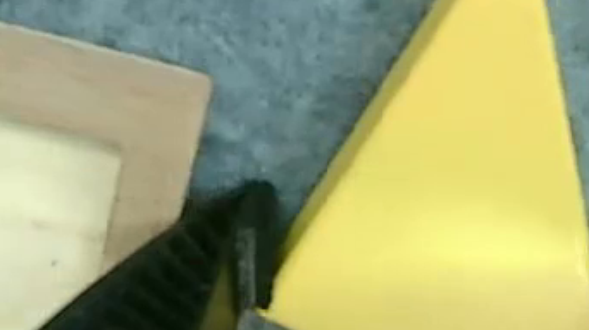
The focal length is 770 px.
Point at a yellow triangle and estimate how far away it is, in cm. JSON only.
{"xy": [471, 183], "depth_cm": 10.3}
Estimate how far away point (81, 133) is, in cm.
10.5
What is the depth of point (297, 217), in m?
0.115
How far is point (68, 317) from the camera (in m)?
0.091
